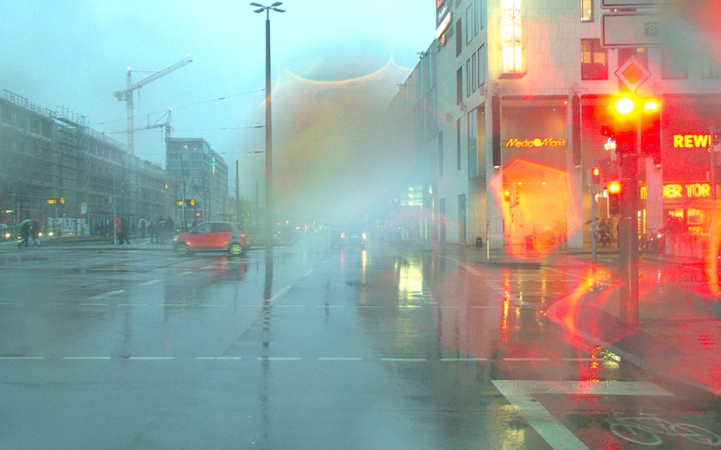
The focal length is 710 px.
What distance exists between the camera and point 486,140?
150 ft

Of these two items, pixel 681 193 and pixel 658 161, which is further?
pixel 681 193

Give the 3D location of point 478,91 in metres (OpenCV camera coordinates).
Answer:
(7.93, -8.61, 48.11)

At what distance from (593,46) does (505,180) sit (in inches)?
1528

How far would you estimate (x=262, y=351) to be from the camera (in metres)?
8.55

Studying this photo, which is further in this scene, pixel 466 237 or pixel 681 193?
pixel 466 237

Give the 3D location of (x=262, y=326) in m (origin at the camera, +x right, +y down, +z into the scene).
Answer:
(-1.43, 1.42, 10.40)

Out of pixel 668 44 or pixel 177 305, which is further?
pixel 177 305

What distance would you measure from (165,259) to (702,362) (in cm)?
3409

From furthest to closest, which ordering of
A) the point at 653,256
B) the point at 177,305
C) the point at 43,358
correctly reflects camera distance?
the point at 653,256 > the point at 177,305 > the point at 43,358

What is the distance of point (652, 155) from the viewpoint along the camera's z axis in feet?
149

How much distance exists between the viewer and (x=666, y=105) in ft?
160

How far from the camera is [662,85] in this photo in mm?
45411

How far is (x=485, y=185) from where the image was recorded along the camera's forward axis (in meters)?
51.2

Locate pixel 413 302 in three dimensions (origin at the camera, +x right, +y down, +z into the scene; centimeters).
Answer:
(420, 591, 5683)

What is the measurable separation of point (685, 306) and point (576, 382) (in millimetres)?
6592

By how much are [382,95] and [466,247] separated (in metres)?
13.2

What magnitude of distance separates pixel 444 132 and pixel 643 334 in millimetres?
50575

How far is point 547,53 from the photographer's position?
10.9m

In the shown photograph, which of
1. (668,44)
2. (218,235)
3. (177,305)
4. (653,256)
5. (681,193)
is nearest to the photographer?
(668,44)

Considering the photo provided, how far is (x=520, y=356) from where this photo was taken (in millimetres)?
8085

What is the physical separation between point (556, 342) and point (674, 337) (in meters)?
1.67

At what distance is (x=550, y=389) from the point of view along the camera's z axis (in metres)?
6.68
